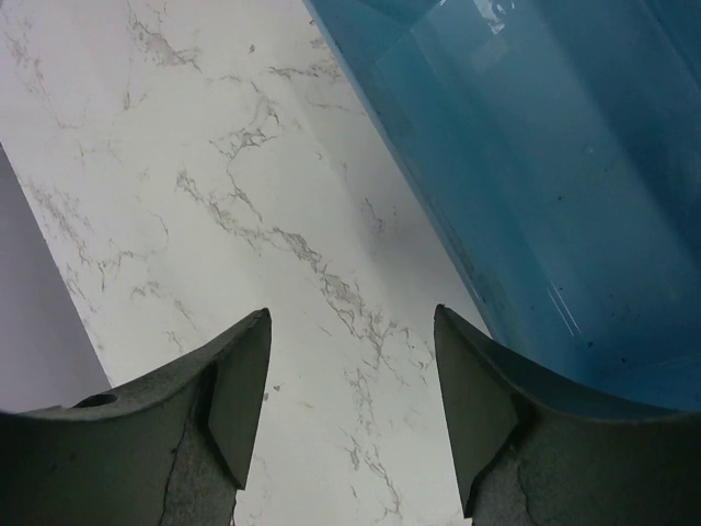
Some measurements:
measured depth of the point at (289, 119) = 22 cm
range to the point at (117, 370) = 35 cm
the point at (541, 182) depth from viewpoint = 16 cm
